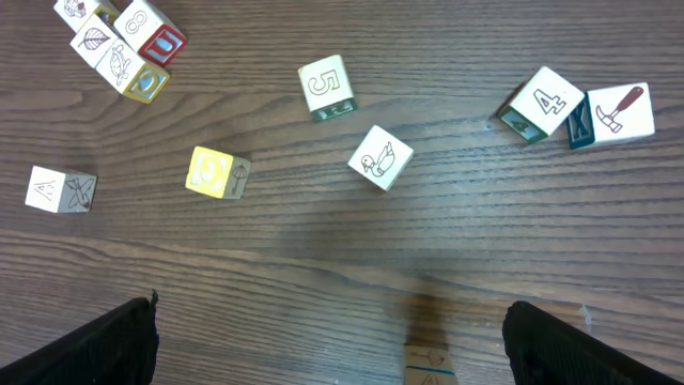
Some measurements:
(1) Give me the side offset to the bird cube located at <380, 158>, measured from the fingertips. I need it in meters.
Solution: Close to 0.025 m to the right.
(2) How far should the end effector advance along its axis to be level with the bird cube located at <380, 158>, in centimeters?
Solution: Estimated 13.3 cm.
